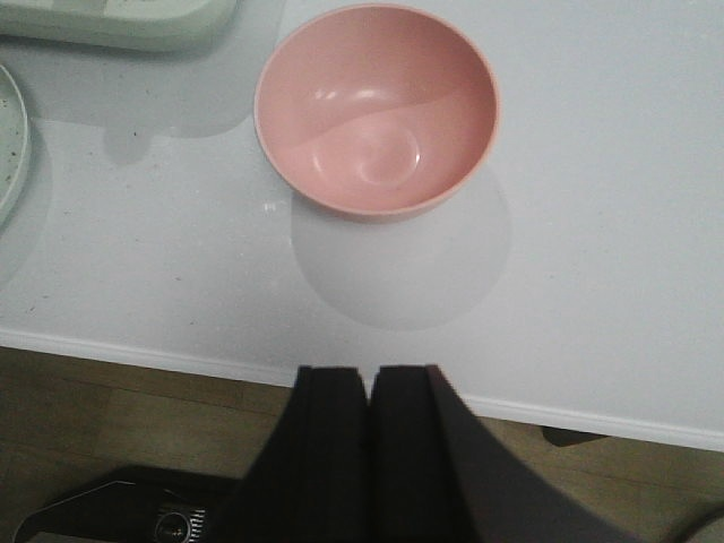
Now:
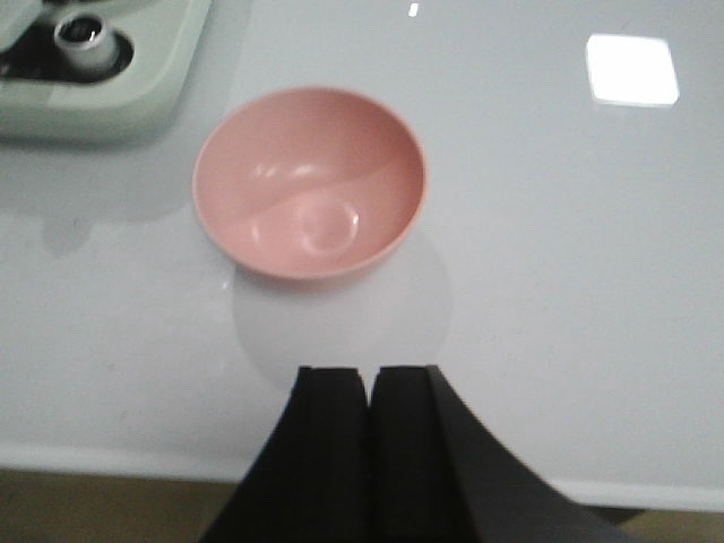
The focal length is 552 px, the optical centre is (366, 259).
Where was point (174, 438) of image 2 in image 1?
[238, 353]
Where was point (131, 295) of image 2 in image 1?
[194, 214]
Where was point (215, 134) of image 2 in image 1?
[279, 51]
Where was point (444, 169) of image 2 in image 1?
[509, 97]
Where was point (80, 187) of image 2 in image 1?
[139, 98]
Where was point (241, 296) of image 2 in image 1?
[299, 221]
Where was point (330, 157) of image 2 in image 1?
[393, 80]
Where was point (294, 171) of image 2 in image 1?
[356, 94]
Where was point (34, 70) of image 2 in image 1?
out of view
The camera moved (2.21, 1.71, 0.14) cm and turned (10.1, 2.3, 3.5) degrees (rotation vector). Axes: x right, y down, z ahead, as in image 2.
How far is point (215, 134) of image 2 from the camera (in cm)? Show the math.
Same point in image 1: (279, 51)
Lens distortion: small
With the camera's turn undone = (279, 51) rotated by (-10.1, -2.3, -3.5) degrees = (252, 161)
Disparity in x = 252 - 215 = 37 px
Pixels from centre = 252 - 366 = -114 px
Depth = (focal length * move right - pixels from centre * move ahead) / disparity = (552 * 2.21 - (-114) * 0.14) / 37 = (1219.92 - (-15.96)) / 37 = 1235.88 / 37 = 33.4 cm
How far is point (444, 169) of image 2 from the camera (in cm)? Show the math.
Same point in image 1: (509, 97)
Lens distortion: small
With the camera's turn undone = (509, 97) rotated by (-10.1, -2.3, -3.5) degrees = (474, 192)
Disparity in x = 474 - 444 = 30 px
Pixels from centre = 474 - 366 = 108 px
Depth = (focal length * move right - pixels from centre * move ahead) / disparity = (552 * 2.21 - 108 * 0.14) / 30 = (1219.92 - 15.12) / 30 = 1204.8 / 30 = 40.2 cm
